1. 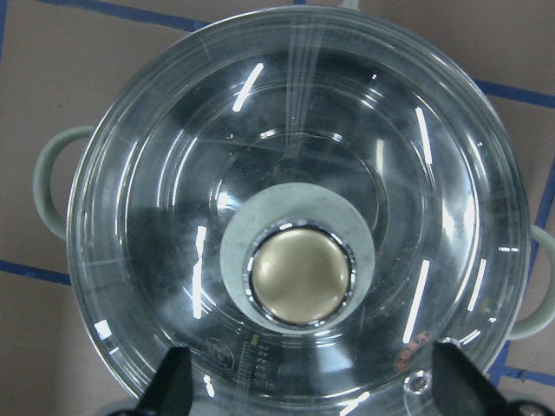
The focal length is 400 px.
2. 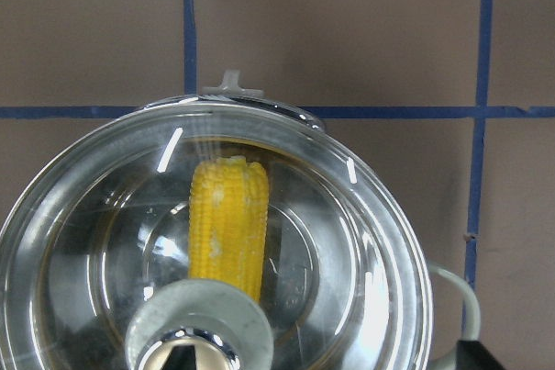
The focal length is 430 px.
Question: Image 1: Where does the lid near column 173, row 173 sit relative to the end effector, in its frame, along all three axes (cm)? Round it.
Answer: Left by 7 centimeters, up by 7 centimeters, forward by 9 centimeters.

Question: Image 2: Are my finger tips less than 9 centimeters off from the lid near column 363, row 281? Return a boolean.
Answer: False

